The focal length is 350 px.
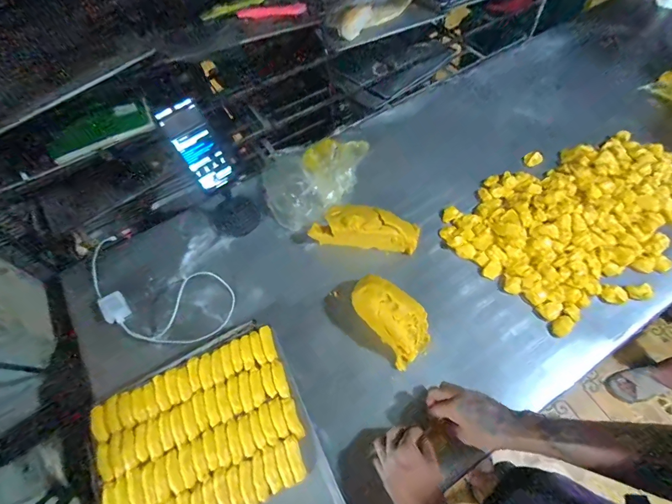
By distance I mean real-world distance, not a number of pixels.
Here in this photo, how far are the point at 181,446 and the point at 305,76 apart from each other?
3.006 ft

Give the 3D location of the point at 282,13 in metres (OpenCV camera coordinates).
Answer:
(-0.103, -0.463, 0.704)

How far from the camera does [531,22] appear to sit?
1068 millimetres

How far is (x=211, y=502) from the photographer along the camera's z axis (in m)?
0.512

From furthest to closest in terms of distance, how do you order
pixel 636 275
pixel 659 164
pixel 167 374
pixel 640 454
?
pixel 659 164
pixel 636 275
pixel 167 374
pixel 640 454

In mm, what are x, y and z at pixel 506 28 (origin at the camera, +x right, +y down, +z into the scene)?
(526, -689, 1103)

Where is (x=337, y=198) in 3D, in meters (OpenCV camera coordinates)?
(0.003, -0.123, 0.812)

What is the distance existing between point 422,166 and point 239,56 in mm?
591

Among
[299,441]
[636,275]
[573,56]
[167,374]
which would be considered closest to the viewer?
[299,441]

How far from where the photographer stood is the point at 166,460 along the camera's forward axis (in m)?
0.547

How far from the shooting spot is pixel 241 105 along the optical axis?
910 mm

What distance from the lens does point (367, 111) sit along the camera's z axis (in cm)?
109.1

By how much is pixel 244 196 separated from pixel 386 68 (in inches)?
23.21

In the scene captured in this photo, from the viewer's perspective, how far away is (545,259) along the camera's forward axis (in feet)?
2.302

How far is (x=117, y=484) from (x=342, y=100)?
1.029m

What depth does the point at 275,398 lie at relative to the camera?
0.583m

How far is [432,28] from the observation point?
108.4cm

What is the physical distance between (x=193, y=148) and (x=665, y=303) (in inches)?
36.19

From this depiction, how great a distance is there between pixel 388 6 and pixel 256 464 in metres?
1.043

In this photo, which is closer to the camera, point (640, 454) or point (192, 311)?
point (640, 454)

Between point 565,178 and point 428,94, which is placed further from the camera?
point 428,94

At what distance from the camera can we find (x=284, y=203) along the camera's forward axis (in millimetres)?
845
